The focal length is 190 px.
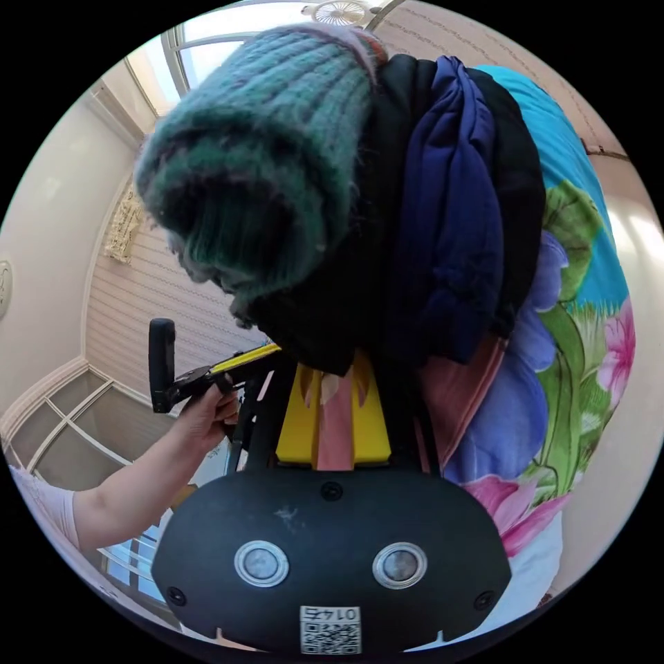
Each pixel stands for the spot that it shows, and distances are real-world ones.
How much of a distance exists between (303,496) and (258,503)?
13 millimetres

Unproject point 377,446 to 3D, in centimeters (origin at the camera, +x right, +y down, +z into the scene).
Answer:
(1.5, 3.7, 6.2)

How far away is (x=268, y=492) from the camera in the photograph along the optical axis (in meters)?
0.043

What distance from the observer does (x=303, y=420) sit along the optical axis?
0.233 ft

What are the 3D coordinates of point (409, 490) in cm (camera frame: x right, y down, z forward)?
(2.1, 4.2, 4.3)

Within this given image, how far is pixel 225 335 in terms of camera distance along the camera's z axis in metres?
2.289

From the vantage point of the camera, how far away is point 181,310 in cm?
198.9

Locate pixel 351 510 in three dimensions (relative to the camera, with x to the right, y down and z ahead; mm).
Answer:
(5, 44, 39)

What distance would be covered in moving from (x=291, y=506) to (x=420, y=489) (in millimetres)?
36

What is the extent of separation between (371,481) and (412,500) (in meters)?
0.013

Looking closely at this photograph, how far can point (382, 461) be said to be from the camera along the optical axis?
5.8cm

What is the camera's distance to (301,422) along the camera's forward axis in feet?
0.231

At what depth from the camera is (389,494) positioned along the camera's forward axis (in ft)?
0.139

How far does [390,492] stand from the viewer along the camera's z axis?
0.140 feet

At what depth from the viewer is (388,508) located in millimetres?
39
